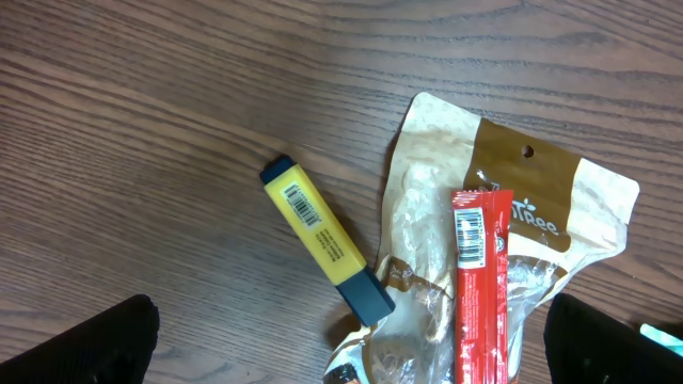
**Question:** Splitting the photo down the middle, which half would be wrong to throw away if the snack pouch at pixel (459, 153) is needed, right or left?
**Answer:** Right

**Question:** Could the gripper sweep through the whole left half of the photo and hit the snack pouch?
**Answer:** No

